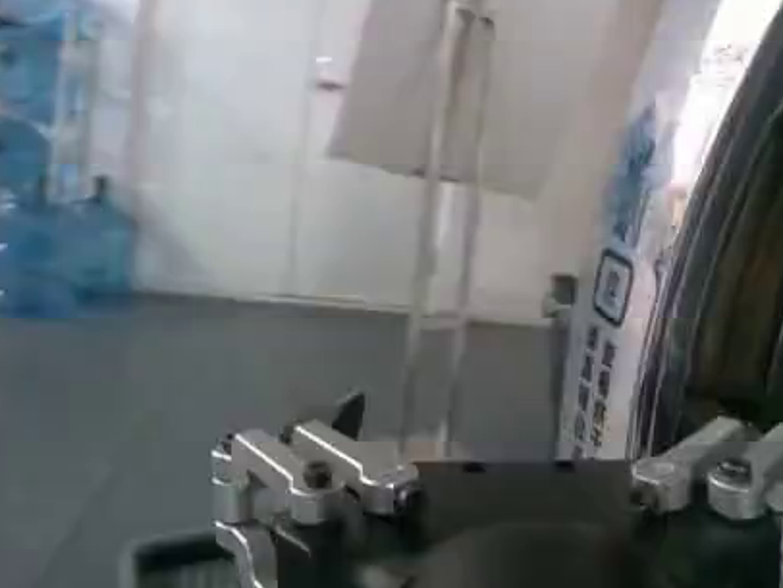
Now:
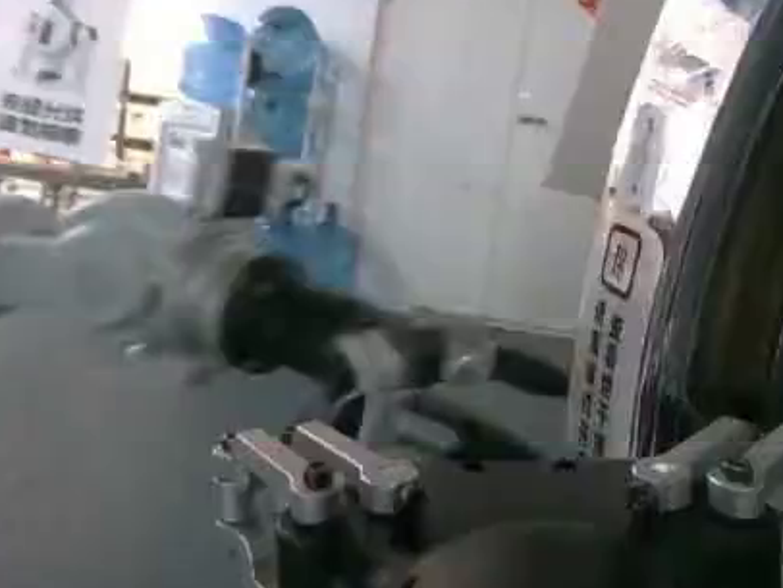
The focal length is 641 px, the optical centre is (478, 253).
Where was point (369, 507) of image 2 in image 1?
on the gripper
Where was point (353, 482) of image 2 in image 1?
on the gripper
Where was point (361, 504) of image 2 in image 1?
on the gripper
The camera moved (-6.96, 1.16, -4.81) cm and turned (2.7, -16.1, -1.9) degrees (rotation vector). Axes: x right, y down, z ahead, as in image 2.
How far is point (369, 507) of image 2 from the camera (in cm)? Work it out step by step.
Match in image 1: it moves with the camera, so can't triangulate
Depth ≈ 13.2 cm
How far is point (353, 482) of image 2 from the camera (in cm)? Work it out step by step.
Match in image 1: it moves with the camera, so can't triangulate
Depth ≈ 13.5 cm
